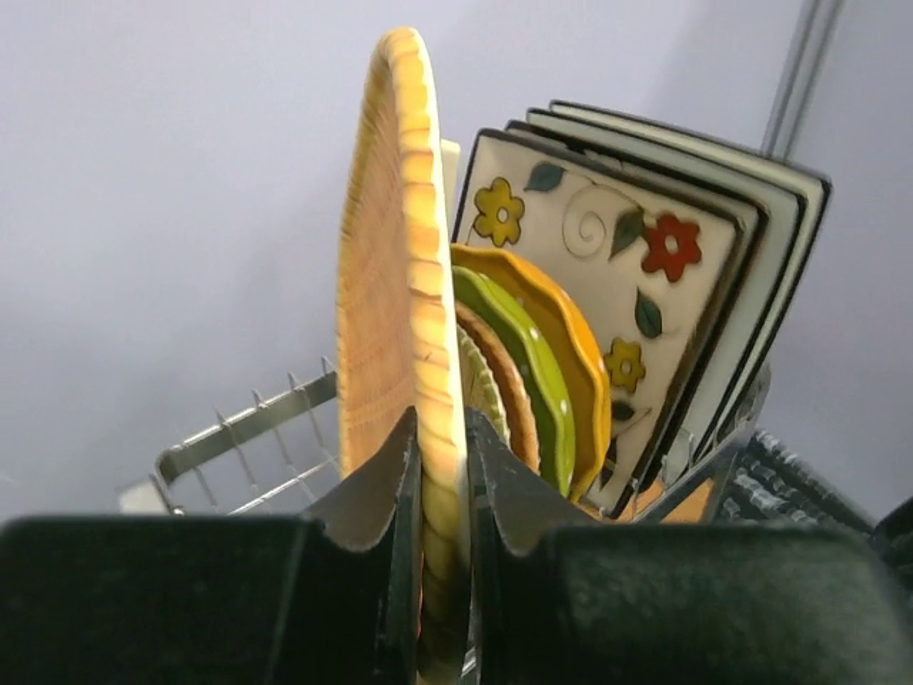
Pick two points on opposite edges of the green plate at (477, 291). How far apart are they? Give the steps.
Real size ≈ 12.2 cm
Opposite edges: (480, 274), (573, 468)
Size in the image = √((573 − 480)² + (468 − 274)²) = 215 px
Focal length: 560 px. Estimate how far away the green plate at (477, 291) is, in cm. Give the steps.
Distance from the camera = focal length × real size / size in the image = 560 × 12.2 / 215 = 31.8 cm
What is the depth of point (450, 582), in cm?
10.2
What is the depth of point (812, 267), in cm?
75.1
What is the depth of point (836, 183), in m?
0.689
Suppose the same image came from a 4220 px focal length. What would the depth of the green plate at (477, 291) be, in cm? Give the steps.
Distance from the camera = focal length × real size / size in the image = 4220 × 12.2 / 215 = 239.5 cm
